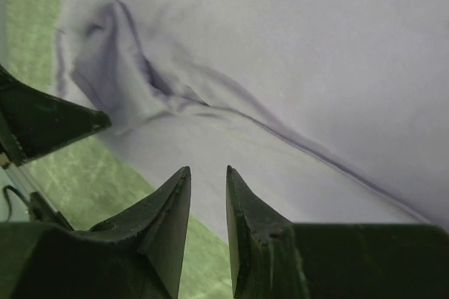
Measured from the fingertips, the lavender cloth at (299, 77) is 10 cm away.
